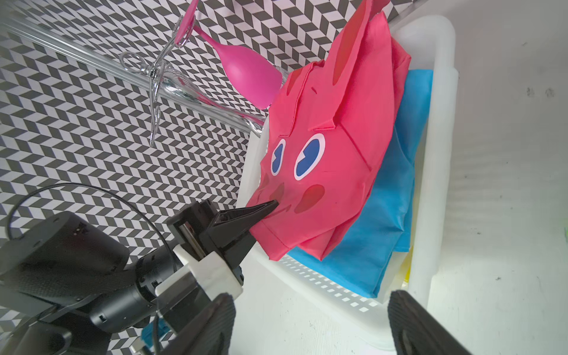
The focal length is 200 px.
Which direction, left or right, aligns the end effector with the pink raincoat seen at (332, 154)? right
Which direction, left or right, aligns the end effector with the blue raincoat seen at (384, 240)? right
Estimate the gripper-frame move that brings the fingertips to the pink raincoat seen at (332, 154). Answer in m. 0.031 m to the right, then 0.031 m up, then 0.101 m forward
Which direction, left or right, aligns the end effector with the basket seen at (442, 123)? right
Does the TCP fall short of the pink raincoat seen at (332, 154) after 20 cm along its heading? no
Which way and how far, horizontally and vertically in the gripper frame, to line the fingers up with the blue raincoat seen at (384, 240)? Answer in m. 0.081 m to the right, then 0.039 m down
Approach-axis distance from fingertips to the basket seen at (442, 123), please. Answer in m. 0.086 m
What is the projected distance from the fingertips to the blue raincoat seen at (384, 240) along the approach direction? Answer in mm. 81 mm
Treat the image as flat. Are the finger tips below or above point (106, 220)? below
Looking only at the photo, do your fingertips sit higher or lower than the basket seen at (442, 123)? lower
